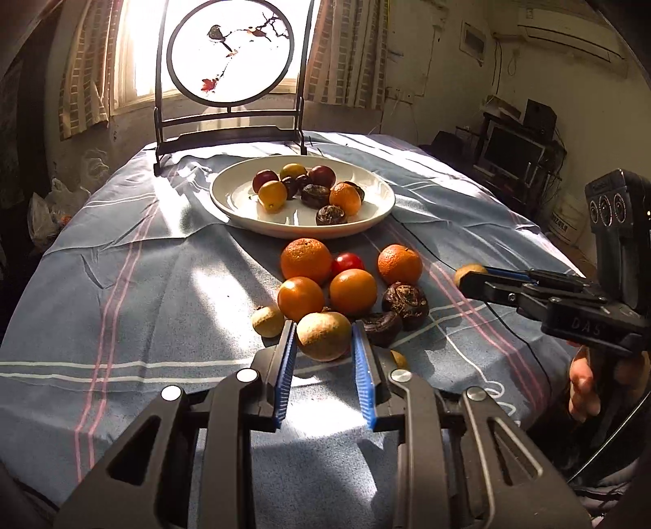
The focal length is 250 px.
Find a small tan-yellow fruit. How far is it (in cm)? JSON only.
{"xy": [324, 336], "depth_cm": 12.0}
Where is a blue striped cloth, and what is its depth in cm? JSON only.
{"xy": [134, 293], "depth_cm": 18.8}
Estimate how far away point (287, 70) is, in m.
0.468
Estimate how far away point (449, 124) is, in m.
1.339
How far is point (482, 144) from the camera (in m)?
1.331
